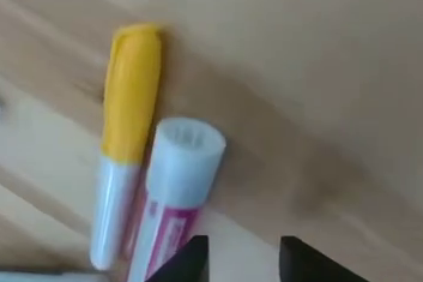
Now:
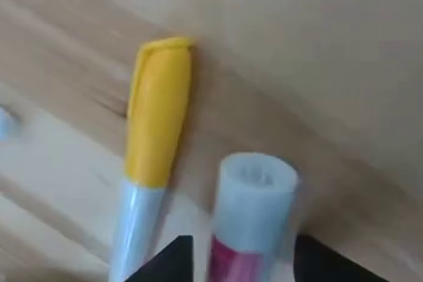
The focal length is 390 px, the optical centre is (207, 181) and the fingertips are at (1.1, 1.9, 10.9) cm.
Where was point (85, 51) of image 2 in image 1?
[66, 39]
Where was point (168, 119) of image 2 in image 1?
[140, 99]
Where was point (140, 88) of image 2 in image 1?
[115, 70]
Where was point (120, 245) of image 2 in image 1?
[100, 222]
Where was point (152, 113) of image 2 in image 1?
[126, 93]
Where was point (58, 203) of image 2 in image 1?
[40, 182]
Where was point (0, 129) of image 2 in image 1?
out of view
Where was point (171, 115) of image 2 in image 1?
[144, 96]
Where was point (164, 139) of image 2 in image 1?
[138, 118]
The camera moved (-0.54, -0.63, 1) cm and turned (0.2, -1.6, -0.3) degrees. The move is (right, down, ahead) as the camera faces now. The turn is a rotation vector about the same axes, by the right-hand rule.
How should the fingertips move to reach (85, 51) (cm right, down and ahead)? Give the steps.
In image 1: (66, 39)
Lens distortion: small
Without the rotation = (66, 39) rotated by (-0.2, 1.6, 0.3) degrees = (79, 41)
Shift in y = 41 - 51 = -10 px
Pixels from centre = 41 - 181 = -140 px
Depth = (focal length · move down - pixels from centre · move ahead) / shift = (390 · (-0.63) - (-140) · 1) / (-10) = (-245.7 - (-140)) / (-10) = -105.7 / (-10) = 10.6 cm
Right of the camera = (x - centre x) · depth / focal length = (85 - 207) · 10.6 / 390 = -3.3 cm
Down from the camera = (y - centre y) · depth / focal length = (51 - 181) · 10.6 / 390 = -3.5 cm
Offset = (right, down, depth) - fingertips = (-3.3, -3.5, 10.6) - (1.1, 1.9, 10.9) = (-4.4, -5.4, -0.3) cm
Between the fingers? no
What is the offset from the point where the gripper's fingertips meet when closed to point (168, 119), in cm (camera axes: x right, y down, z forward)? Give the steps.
In image 1: (140, 99)
Lens distortion: small
Without the rotation = (140, 99) rotated by (-0.2, 1.6, 0.3) degrees = (152, 100)
Shift in y = 100 - 119 = -19 px
Pixels from centre = 100 - 181 = -81 px
Depth = (focal length · move down - pixels from centre · move ahead) / shift = (390 · (-0.63) - (-81) · 1) / (-19) = (-245.7 - (-81)) / (-19) = -164.7 / (-19) = 8.7 cm
Right of the camera = (x - centre x) · depth / focal length = (168 - 207) · 8.7 / 390 = -0.9 cm
Down from the camera = (y - centre y) · depth / focal length = (119 - 181) · 8.7 / 390 = -1.4 cm
Offset = (right, down, depth) - fingertips = (-0.9, -1.4, 8.7) - (1.1, 1.9, 10.9) = (-2.0, -3.3, -2.2) cm
Between the fingers? no
